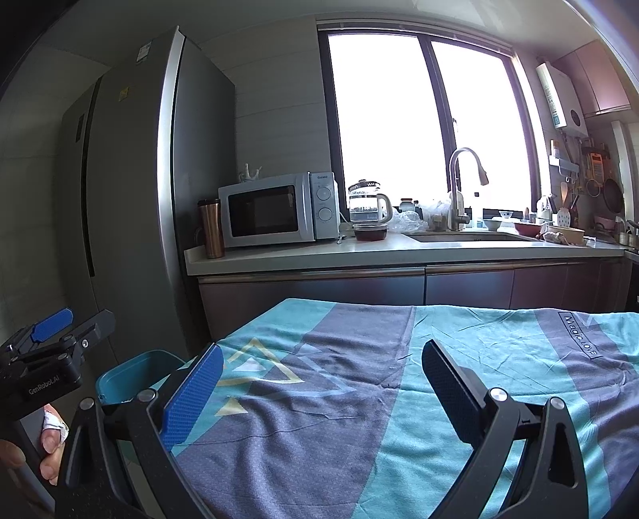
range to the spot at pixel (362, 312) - 47.0 centimetres
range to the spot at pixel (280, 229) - 85.9 centimetres
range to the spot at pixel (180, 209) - 70.6 centimetres
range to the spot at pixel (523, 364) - 23.5 centimetres
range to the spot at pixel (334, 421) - 21.7 centimetres
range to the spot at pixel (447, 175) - 118.8 centimetres
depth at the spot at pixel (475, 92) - 101.3 centimetres
